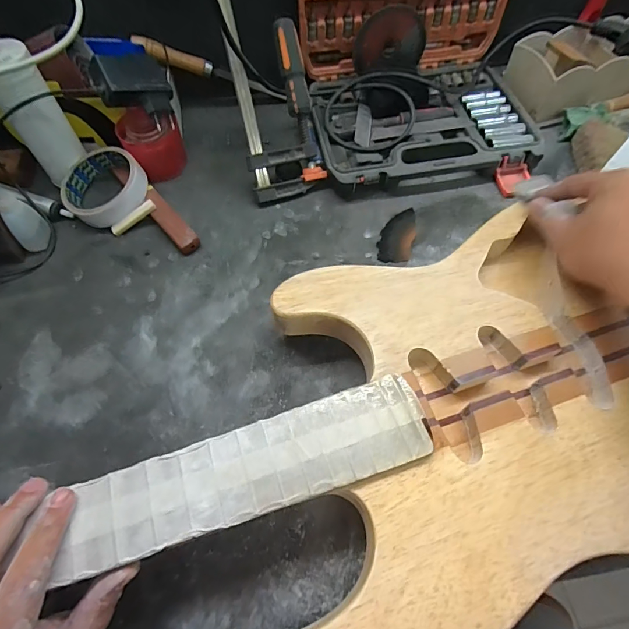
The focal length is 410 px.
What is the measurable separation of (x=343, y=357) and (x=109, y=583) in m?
0.228

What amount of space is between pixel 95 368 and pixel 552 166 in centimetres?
53.4

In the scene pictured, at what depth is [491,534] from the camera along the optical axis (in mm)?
248

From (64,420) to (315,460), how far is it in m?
0.225

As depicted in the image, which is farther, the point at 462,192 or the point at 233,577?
the point at 462,192

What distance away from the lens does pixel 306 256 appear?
42.0cm

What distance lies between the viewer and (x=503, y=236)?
0.374 m

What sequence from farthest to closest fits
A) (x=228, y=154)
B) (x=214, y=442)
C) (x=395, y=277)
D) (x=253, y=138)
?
(x=228, y=154) > (x=253, y=138) > (x=395, y=277) > (x=214, y=442)

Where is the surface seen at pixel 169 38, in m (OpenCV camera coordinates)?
(-0.169, -0.322, 0.474)

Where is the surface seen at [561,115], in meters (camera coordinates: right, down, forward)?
(0.305, -0.246, 0.501)

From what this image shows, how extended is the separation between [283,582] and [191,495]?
3.89 inches

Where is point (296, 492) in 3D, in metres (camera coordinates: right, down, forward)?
(-0.011, 0.109, 0.249)

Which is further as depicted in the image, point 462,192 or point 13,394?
point 462,192

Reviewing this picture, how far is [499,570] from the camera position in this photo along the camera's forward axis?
0.239 metres

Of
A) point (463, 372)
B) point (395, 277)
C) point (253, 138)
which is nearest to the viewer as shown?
point (463, 372)

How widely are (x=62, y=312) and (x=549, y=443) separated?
42.5 cm

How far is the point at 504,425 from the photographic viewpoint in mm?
283

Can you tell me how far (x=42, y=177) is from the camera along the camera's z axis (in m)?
0.466

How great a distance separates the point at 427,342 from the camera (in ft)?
1.032

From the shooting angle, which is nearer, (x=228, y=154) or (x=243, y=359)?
(x=243, y=359)

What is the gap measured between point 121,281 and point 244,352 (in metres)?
0.151

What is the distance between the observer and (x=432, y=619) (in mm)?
225

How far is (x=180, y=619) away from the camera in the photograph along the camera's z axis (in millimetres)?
271
